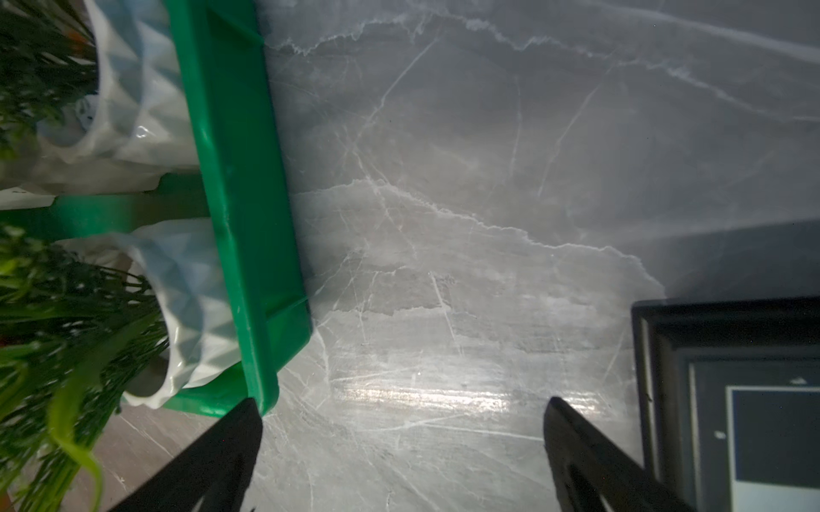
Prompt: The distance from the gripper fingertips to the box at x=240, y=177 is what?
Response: 13.4 cm

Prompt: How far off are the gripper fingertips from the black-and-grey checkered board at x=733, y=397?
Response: 11.8 cm

